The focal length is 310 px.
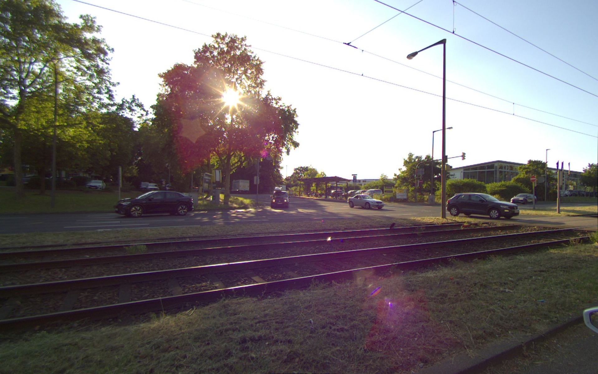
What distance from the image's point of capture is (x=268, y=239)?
9.68m

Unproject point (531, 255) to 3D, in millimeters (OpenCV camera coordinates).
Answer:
(5006, 1377, 6659)

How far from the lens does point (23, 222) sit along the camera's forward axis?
519 inches

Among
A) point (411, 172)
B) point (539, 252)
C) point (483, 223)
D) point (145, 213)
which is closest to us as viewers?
point (539, 252)

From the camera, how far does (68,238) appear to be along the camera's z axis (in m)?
8.33

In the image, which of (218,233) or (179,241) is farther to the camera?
(218,233)

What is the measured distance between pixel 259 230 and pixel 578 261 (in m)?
8.34

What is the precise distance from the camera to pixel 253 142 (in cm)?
3921

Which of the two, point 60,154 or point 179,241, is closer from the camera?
point 179,241

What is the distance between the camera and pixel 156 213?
19298 millimetres

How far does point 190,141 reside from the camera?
2897 cm

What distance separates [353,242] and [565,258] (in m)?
4.77

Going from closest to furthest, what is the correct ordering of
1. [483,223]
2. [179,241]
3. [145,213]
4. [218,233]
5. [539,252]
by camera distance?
[539,252] < [179,241] < [218,233] < [483,223] < [145,213]

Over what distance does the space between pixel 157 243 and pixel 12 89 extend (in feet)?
76.2

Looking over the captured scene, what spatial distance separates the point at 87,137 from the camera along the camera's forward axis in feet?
95.5

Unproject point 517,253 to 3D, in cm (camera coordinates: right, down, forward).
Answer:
(485, 139, 688)

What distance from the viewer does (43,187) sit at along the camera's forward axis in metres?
32.2

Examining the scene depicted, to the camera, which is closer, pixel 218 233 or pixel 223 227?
pixel 218 233

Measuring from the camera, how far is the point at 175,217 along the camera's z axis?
1668cm

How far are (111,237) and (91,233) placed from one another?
685mm

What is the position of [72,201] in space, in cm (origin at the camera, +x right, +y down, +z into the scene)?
(-1841, 94, 2464)

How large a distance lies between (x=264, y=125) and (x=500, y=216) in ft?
82.9

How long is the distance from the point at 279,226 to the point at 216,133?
97.2 ft
